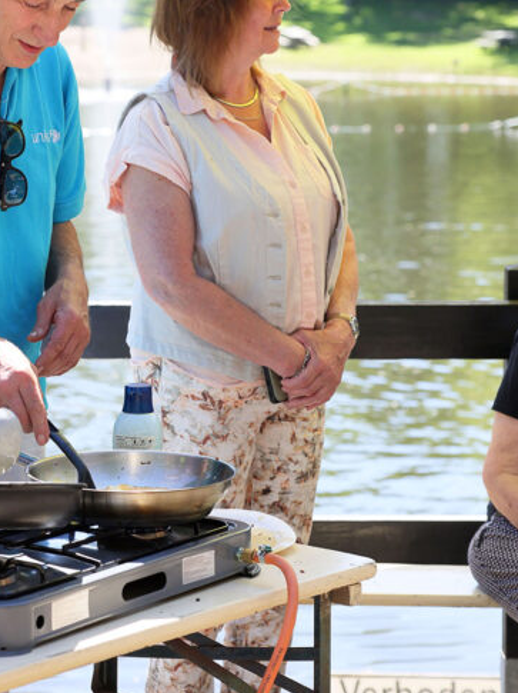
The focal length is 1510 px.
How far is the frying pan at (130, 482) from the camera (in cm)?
169.1
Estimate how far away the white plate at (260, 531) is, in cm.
181.7
